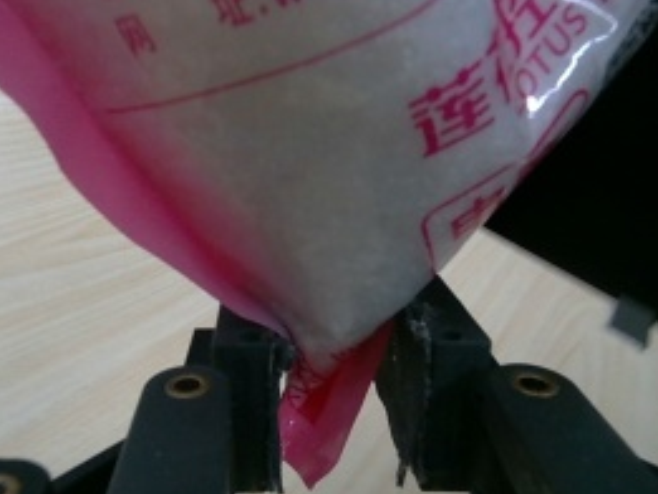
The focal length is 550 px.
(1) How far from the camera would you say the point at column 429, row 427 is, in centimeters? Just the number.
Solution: 7.8
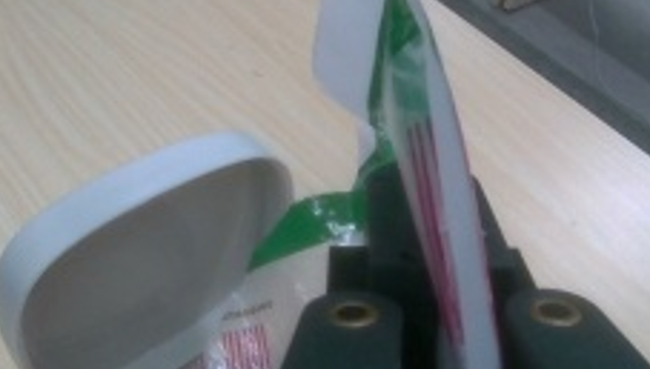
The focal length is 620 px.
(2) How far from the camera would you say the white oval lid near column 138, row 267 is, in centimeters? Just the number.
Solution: 14.5
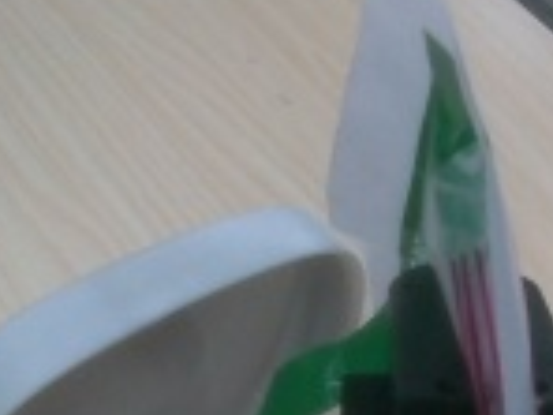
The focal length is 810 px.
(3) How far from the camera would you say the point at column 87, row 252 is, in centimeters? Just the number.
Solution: 33.6
